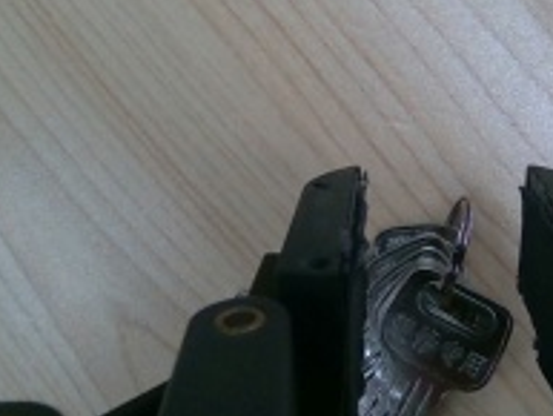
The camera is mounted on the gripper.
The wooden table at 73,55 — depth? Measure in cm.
15.0
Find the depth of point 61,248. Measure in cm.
15.1
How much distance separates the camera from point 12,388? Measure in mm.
153
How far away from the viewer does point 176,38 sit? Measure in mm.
144
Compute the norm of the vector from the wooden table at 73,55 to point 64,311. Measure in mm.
58
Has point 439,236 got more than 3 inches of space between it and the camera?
Yes
